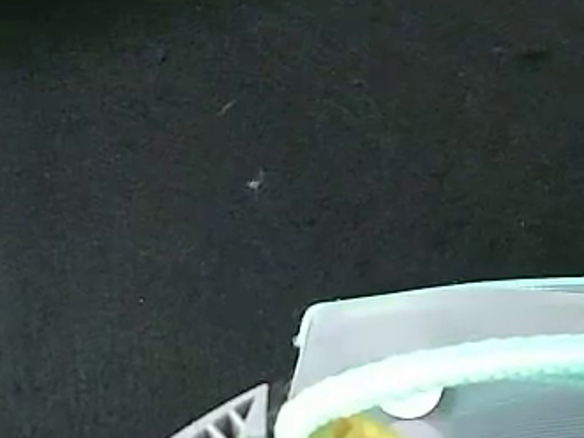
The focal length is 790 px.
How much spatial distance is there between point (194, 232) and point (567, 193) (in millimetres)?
138

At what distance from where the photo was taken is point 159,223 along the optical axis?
1.016 feet

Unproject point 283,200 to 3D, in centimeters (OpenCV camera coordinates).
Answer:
(-0.3, -0.7, 30.4)

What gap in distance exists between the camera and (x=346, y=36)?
33.5 centimetres

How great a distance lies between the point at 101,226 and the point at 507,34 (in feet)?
0.580

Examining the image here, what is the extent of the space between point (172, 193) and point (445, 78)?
0.116 metres

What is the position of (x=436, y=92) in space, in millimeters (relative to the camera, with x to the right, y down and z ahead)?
(57, -49, 314)

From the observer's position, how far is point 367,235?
29.0cm

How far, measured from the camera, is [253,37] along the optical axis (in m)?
0.343

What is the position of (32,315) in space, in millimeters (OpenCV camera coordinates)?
(-97, 36, 302)

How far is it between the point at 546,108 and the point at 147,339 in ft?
0.562

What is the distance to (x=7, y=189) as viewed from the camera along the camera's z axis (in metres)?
0.330

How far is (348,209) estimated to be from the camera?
0.973ft

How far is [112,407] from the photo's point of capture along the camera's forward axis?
27.8 cm

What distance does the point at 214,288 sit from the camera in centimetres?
29.1

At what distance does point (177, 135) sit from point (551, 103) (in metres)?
0.146

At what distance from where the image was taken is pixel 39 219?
32.1 cm

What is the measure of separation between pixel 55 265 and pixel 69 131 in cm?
6.0
